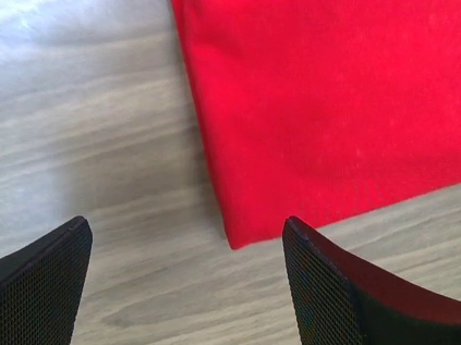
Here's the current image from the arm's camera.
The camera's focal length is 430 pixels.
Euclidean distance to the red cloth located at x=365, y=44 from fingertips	4.4 in
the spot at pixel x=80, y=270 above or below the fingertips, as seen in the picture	below
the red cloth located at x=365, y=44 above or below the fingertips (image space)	above
